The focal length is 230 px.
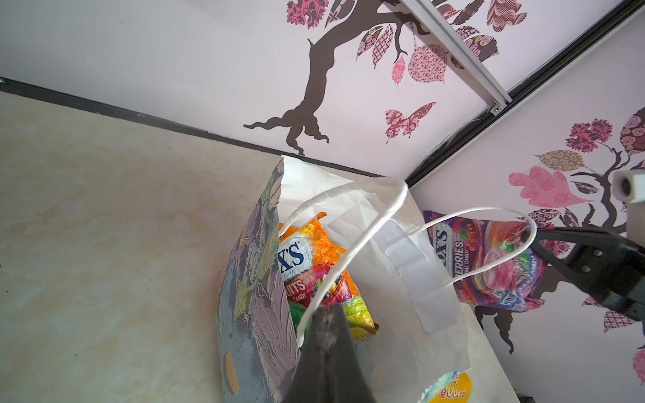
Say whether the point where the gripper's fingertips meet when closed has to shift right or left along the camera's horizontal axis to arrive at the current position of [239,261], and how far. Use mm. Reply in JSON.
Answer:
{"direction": "left", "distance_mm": 84}

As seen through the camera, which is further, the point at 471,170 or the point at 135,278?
the point at 471,170

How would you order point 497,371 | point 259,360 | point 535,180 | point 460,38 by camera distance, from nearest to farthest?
point 259,360 < point 460,38 < point 497,371 < point 535,180

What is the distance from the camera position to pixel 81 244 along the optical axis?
29.1cm

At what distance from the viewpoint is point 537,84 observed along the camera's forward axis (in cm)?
69.1

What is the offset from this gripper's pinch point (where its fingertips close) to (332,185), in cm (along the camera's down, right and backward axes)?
(-5.8, 0.7, -14.8)

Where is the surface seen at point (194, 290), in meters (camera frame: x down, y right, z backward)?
(0.137, -0.195, -0.333)

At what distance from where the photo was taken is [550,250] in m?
0.288

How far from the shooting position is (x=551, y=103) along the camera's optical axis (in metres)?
0.676

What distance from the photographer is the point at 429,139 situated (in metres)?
0.856

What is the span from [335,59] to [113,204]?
48.0 centimetres

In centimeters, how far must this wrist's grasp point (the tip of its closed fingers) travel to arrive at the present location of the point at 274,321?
6.4

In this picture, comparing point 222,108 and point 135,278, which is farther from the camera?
point 222,108

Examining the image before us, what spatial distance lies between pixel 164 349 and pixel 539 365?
3.048 feet

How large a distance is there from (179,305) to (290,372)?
0.267 metres

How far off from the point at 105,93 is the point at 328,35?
43.2 centimetres

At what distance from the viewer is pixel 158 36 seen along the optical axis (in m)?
0.376

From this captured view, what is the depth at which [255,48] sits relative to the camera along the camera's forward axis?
438mm

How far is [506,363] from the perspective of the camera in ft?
2.290

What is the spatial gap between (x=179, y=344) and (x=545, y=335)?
35.54 inches

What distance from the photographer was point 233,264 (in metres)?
0.233

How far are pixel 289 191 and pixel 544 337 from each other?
863 mm

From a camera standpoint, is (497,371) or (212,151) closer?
(212,151)

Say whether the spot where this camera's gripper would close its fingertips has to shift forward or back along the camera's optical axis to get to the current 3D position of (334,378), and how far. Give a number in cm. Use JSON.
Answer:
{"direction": "back", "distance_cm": 3.4}

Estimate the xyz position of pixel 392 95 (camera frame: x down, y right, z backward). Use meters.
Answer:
(-0.254, 0.187, -0.638)

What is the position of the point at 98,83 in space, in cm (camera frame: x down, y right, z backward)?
(-17.9, -40.1, -39.6)

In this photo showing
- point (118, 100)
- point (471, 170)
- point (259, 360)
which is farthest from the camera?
point (471, 170)
